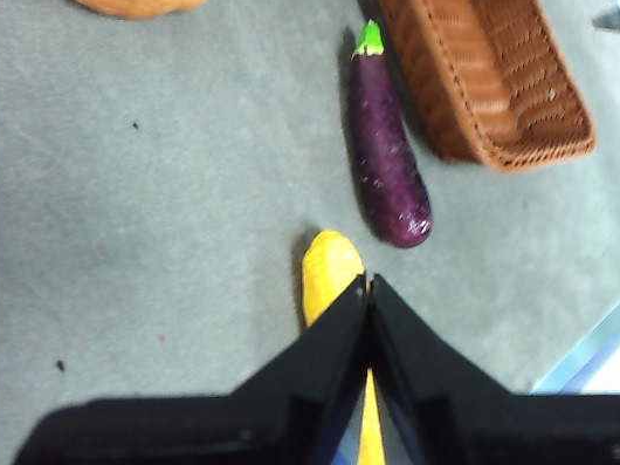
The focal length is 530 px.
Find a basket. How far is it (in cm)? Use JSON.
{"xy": [495, 96], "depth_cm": 51.4}
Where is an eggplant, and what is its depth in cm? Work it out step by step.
Position in the image: (388, 178)
Edges: (350, 145), (403, 130)
Apparent size = sqrt((403 - 350)^2 + (145 - 130)^2) = 55 px
Physical size: about 3.8 cm
Depth = focal length * physical size / apparent size = 530 * 3.8 / 55 = 36.6 cm
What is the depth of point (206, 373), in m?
0.26
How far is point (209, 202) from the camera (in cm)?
29.2
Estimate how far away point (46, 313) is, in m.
0.23
